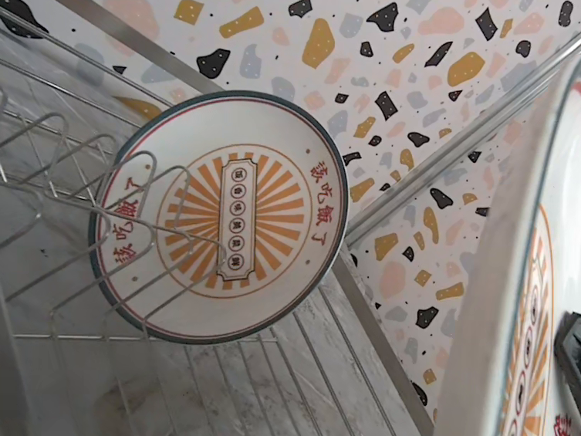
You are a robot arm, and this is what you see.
I'd like the distance from the camera to the spot at pixel (17, 406).
=> About 18 centimeters.
what is distance of the spot at pixel (482, 316) to the camera
=> About 7 centimeters.
Measure the straight-line distance from the spot at pixel (17, 406) to the spot at pixel (363, 167).
=> About 73 centimeters.
